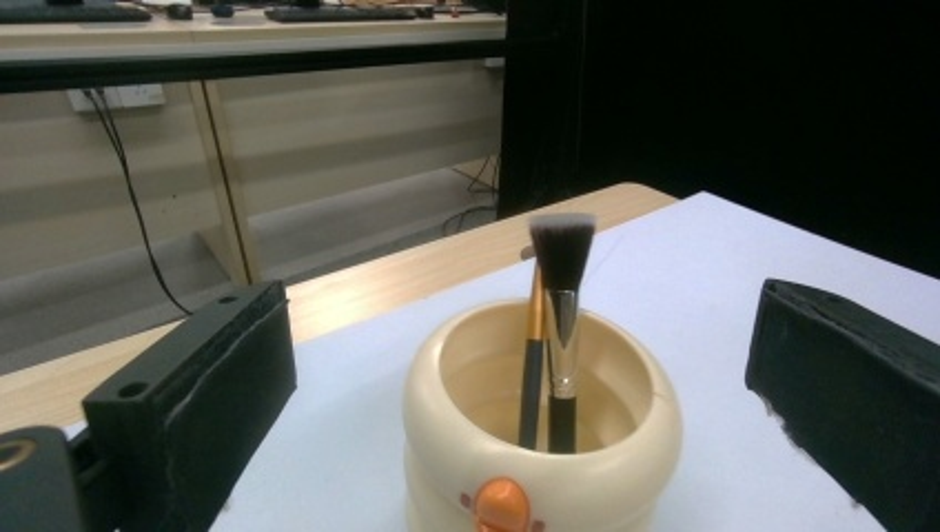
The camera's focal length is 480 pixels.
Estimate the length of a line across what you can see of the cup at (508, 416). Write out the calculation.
Physical size ≈ 9.4 cm
Opposite edges: (404, 416), (679, 416)
Size in the image = 679 - 404 = 275 px
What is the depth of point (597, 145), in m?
1.425
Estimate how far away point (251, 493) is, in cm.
23.0
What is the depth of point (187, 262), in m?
1.497
